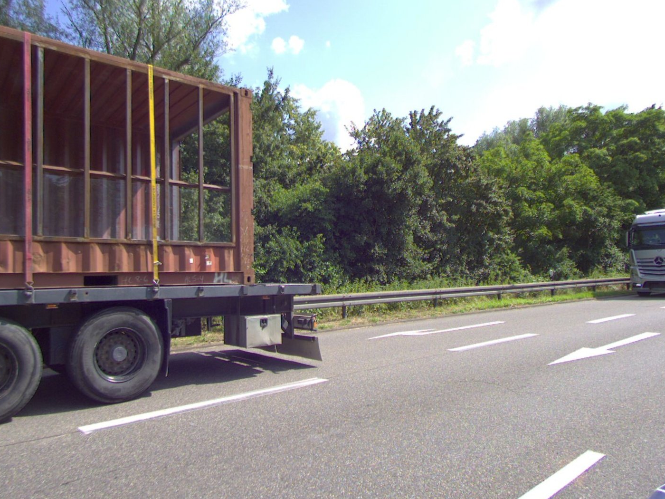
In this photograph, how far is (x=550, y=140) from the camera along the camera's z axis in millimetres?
41594

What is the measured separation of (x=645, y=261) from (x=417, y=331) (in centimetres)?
1678

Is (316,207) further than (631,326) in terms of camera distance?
Yes

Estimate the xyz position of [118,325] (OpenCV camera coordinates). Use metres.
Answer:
(-2.39, 0.81, 5.06)

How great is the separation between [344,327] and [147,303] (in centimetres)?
640

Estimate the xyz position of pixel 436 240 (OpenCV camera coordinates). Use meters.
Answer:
(4.54, -0.37, 21.15)

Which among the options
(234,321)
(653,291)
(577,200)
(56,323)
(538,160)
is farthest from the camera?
(577,200)

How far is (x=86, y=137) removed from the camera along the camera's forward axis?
23.5 feet

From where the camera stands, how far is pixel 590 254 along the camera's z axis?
106ft

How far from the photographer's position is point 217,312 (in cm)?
651

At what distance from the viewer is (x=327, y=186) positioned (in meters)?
20.2

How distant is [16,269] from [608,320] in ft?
42.5

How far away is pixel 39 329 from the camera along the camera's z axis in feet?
16.3

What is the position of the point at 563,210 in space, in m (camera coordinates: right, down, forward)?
(13.73, -2.22, 29.50)

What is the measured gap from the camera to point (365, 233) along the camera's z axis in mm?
17932

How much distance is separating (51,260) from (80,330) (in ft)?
3.38

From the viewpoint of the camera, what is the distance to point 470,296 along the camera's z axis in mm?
17611

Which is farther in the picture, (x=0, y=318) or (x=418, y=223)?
(x=418, y=223)

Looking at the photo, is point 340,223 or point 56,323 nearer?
point 56,323

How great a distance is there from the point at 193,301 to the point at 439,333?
19.8 ft

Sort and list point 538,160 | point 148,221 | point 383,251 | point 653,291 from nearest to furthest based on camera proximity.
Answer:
point 148,221 → point 383,251 → point 653,291 → point 538,160

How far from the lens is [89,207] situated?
23.4ft

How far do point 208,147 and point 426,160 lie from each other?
52.0ft
